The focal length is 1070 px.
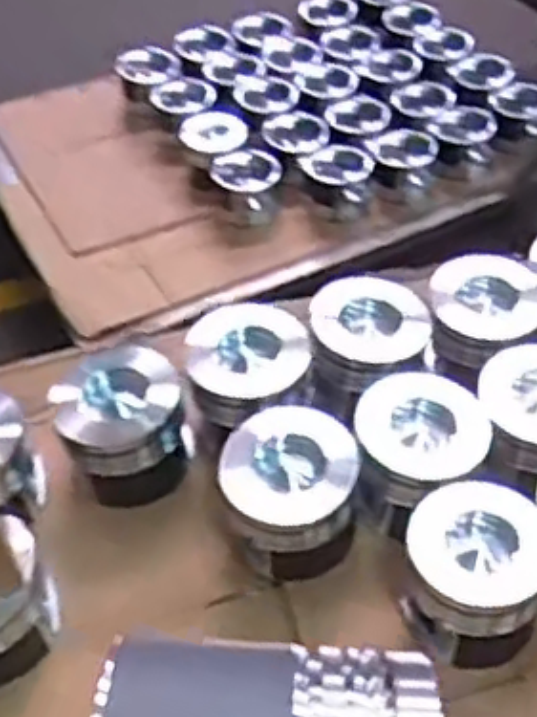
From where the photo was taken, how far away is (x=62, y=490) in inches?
40.50

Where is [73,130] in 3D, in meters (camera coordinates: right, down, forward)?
(-0.365, -0.433, 2.061)

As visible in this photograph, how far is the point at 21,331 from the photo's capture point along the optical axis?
2173 millimetres

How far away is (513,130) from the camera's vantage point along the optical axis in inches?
78.72

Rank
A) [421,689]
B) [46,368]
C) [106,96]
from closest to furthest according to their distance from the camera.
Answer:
[421,689] → [46,368] → [106,96]

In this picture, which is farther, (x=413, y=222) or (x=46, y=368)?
(x=413, y=222)

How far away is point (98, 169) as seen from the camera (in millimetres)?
2030

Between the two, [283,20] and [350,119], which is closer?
[350,119]

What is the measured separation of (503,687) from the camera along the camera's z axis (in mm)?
871

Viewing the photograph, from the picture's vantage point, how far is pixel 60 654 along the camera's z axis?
3.047 feet

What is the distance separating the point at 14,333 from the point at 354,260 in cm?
69.9

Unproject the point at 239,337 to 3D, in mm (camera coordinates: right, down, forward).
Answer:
(-25, -21, 1003)

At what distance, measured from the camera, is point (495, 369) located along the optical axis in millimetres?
977

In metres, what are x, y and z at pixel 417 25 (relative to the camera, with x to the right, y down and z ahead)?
(0.318, -0.713, 2.246)

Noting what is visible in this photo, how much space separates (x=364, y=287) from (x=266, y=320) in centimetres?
10.4

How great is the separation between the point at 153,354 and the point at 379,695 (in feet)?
2.308

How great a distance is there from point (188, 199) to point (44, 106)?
1.160 ft

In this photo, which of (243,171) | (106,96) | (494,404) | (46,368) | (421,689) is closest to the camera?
(421,689)

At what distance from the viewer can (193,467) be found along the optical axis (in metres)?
1.026

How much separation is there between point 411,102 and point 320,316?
1.143 metres

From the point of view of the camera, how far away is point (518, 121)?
200.2cm

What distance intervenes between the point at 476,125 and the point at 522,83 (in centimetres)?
12.7
